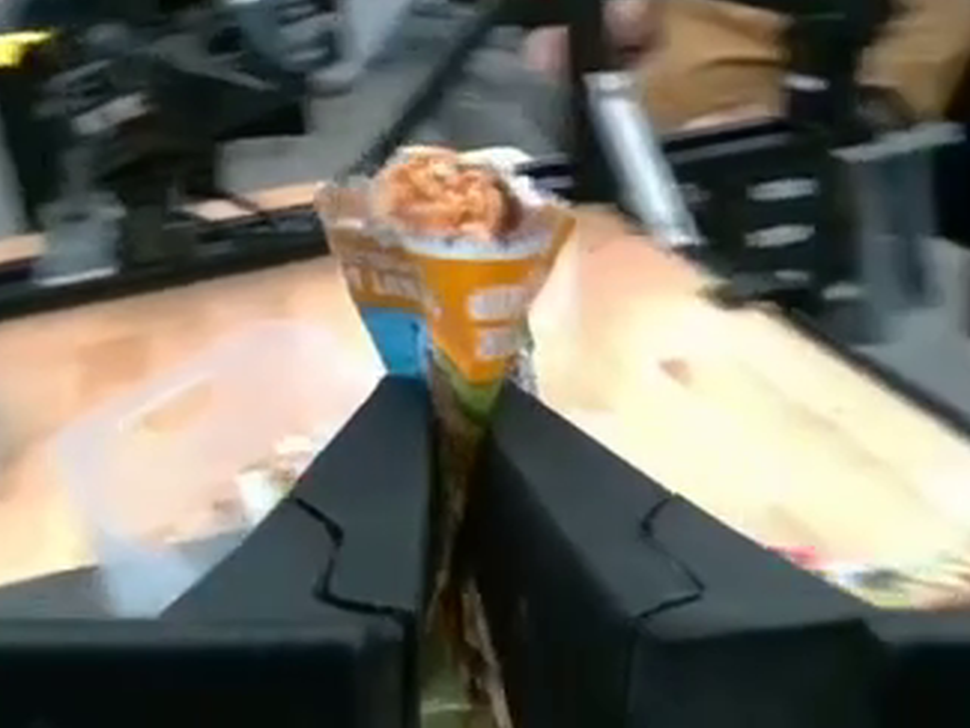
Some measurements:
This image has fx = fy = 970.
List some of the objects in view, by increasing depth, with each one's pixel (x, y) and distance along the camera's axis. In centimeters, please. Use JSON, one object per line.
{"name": "colorful snack wrapper", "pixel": [446, 255], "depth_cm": 9.3}
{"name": "clear plastic container", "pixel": [168, 475], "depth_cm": 43.9}

